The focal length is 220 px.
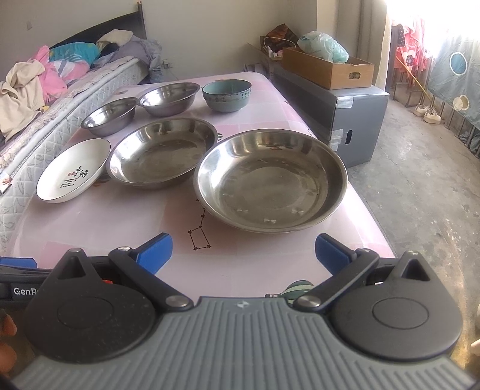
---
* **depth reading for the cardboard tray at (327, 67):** 77.8 centimetres
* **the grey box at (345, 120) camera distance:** 85.5 centimetres
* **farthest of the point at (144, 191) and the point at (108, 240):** the point at (144, 191)
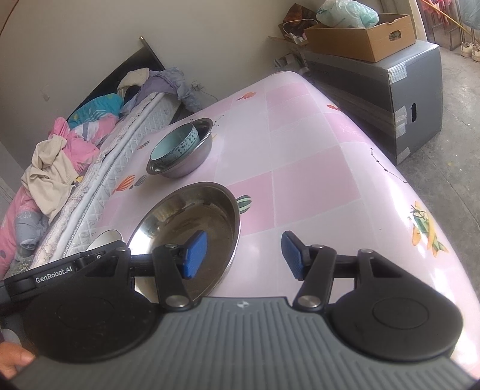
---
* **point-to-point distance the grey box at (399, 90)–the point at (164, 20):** 181.8 centimetres
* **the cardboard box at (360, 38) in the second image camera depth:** 53.7 centimetres
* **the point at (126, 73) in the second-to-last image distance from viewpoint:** 128.3 centimetres
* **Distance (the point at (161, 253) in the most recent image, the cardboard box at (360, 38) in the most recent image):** 78.2 centimetres
